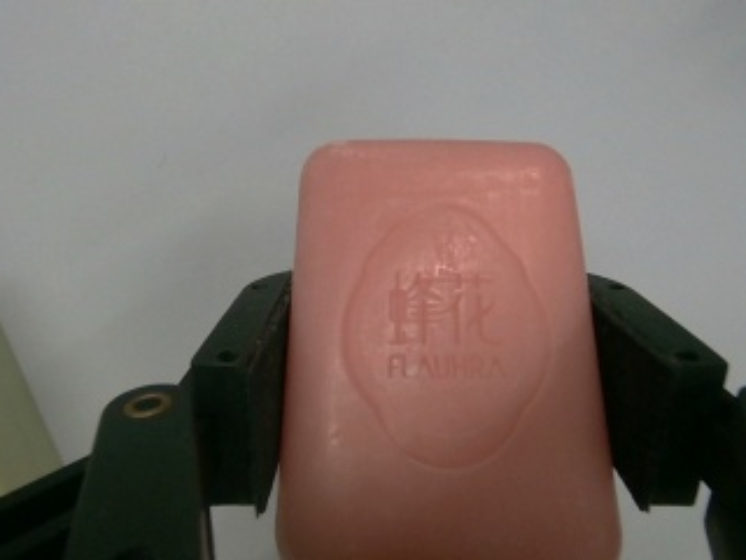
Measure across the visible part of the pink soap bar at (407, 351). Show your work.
Real size ≈ 4.5 cm
Opposite edges: (290, 351), (593, 351)
Apparent size = 593 - 290 = 303 px
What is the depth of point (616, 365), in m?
0.076
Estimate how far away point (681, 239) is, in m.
0.188
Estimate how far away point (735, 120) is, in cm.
21.4
